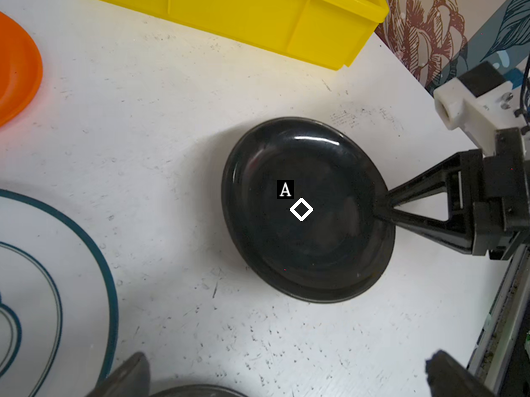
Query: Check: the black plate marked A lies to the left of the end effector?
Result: no
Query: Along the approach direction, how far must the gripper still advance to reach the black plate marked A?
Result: 171 mm
